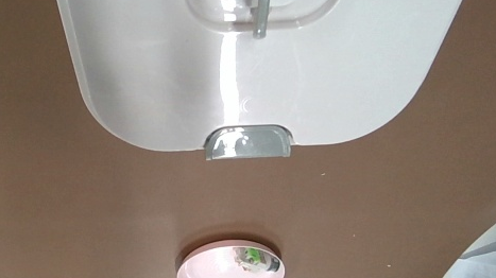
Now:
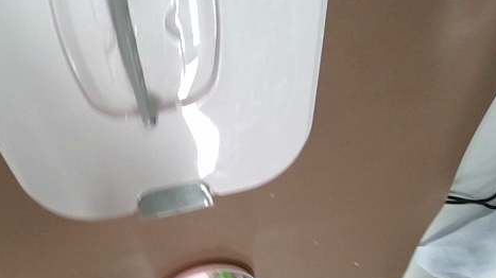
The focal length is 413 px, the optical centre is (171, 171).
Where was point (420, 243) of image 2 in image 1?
[462, 255]
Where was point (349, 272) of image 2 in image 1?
[379, 273]
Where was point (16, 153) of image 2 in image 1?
[87, 51]
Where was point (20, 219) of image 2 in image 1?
[54, 154]
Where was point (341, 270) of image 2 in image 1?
[371, 269]
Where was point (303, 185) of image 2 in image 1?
[358, 168]
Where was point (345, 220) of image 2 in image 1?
[392, 215]
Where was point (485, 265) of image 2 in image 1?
out of view
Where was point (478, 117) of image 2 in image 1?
out of view
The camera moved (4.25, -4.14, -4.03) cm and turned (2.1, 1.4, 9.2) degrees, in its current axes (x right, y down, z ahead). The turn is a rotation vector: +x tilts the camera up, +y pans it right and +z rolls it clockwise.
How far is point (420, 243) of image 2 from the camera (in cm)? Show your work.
Match in image 1: (462, 255)
Lens distortion: small
Without the rotation = (462, 255) rotated by (-2.1, -1.4, -9.2) degrees = (460, 223)
Shift in x = 460 − 420 = 40 px
Pixels from centre = 460 − 171 = 289 px
Depth = (focal length × move right − pixels from centre × move ahead) ÷ shift = (413 × 4.25 − 289 × (-4.03)) ÷ 40 = (1755.25 − (-1164.67)) ÷ 40 = 2919.92 ÷ 40 = 73.0 cm
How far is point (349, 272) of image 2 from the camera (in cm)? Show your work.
Match in image 1: (379, 273)
Lens distortion: small
Without the rotation = (379, 273) rotated by (-2.1, -1.4, -9.2) degrees = (383, 254)
Shift in x = 383 − 349 = 34 px
Pixels from centre = 383 − 171 = 212 px
Depth = (focal length × move right − pixels from centre × move ahead) ÷ shift = (413 × 4.25 − 212 × (-4.03)) ÷ 34 = (1755.25 − (-854.36)) ÷ 34 = 2609.61 ÷ 34 = 76.8 cm
